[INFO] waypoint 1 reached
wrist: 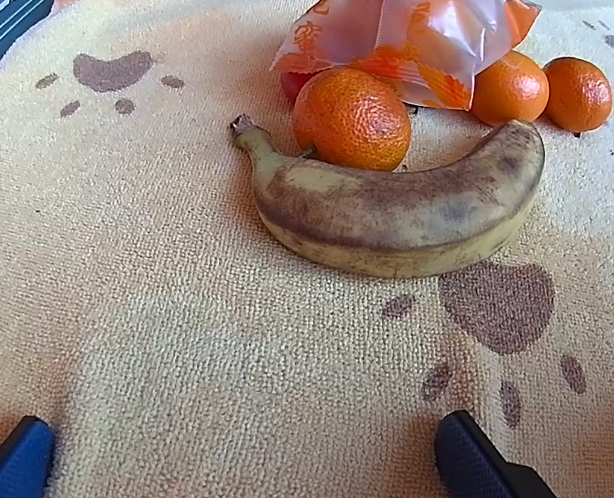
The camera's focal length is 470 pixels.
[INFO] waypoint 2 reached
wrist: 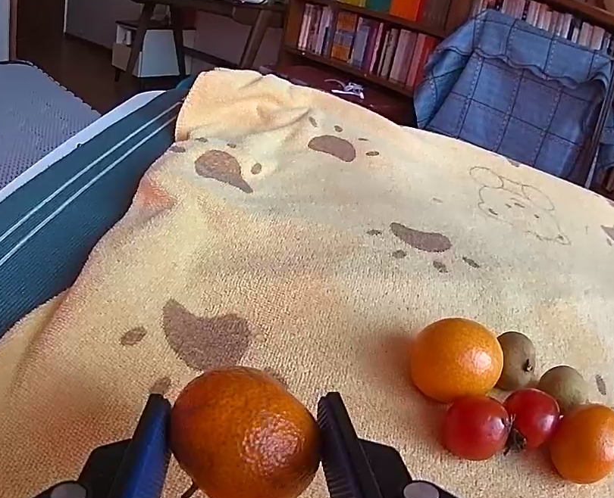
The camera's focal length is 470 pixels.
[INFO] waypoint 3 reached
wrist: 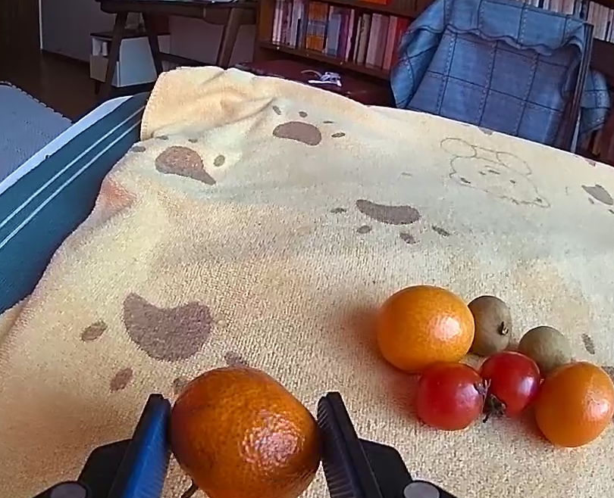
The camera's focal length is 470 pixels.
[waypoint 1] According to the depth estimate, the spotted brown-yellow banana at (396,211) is 125 millimetres from the camera.
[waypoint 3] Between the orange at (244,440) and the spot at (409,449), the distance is 94 millimetres.
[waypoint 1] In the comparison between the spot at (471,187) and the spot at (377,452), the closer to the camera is the spot at (377,452).
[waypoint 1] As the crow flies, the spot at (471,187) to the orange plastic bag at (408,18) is 57 millimetres.
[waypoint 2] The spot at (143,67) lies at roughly 2798 millimetres from the camera.
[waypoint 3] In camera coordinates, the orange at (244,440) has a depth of 97 millimetres.
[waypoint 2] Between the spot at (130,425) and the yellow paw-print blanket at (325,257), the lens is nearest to the spot at (130,425).
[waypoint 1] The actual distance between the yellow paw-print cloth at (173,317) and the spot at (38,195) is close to 76 millimetres.
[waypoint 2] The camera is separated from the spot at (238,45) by 2578 millimetres.
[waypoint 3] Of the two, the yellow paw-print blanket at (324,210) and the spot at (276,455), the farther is the yellow paw-print blanket at (324,210).
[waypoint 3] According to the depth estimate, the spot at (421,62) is 1326 millimetres from the camera.
